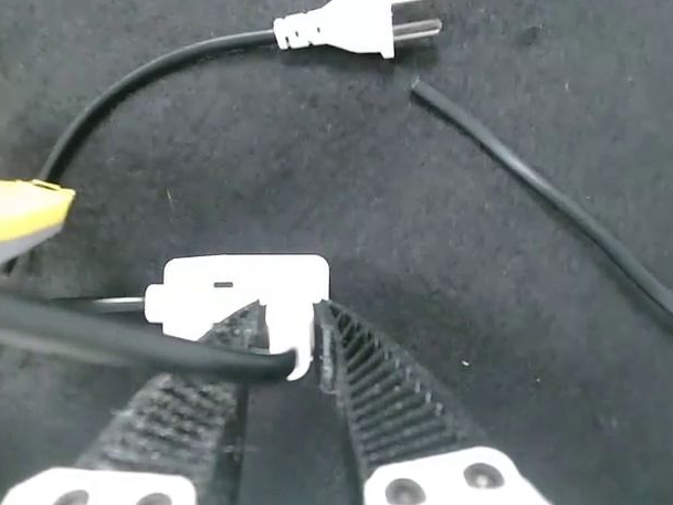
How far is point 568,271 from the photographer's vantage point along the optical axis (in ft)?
0.55

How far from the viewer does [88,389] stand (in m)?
0.17

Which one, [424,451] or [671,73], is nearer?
[424,451]

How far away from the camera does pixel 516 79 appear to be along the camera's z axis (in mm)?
171

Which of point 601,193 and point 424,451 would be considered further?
point 601,193

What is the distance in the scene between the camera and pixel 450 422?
9.0 centimetres

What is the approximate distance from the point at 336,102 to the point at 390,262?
0.190ft

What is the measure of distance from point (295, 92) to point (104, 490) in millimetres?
135

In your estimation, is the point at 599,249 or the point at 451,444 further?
the point at 599,249

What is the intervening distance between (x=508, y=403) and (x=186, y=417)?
0.11m

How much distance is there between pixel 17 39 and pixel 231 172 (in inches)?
3.61

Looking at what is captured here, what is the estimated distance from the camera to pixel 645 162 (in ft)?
0.55

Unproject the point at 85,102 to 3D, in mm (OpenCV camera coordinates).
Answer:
(-87, -52, 173)

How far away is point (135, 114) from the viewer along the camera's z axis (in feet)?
0.57

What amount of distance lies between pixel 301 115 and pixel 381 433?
11.6cm

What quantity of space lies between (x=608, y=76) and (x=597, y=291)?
72mm

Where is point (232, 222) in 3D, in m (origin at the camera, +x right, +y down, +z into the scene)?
(-0.035, -0.010, 0.169)

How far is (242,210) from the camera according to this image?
170 millimetres

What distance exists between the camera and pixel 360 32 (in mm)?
164

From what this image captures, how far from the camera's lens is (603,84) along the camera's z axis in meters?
0.17

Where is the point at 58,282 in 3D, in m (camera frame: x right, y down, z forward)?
(-0.094, 0.010, 0.169)
